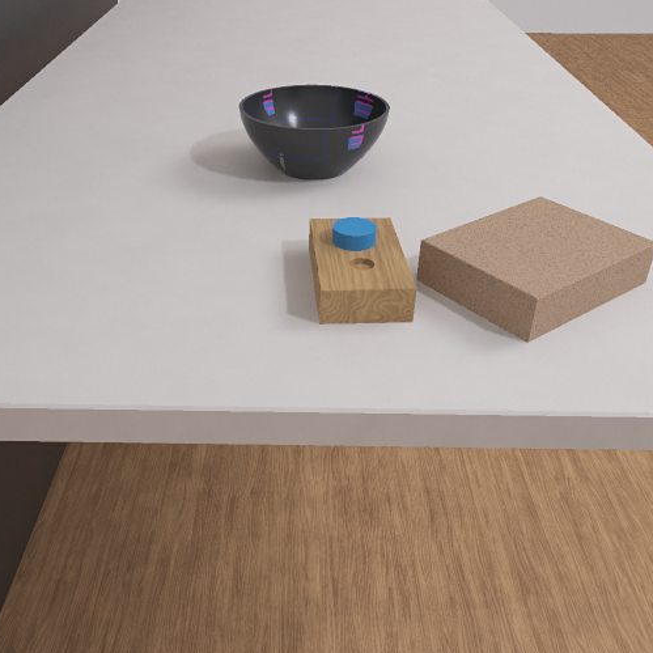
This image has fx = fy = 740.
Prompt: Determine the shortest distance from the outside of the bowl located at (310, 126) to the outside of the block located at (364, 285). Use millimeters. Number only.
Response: 115

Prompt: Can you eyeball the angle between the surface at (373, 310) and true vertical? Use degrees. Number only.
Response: 0

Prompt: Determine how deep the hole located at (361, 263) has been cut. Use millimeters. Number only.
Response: 5

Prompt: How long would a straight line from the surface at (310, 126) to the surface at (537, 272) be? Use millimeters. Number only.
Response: 372

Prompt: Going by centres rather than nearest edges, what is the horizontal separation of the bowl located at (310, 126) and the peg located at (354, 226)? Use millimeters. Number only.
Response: 227

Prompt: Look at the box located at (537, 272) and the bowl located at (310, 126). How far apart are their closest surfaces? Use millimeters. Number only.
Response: 163

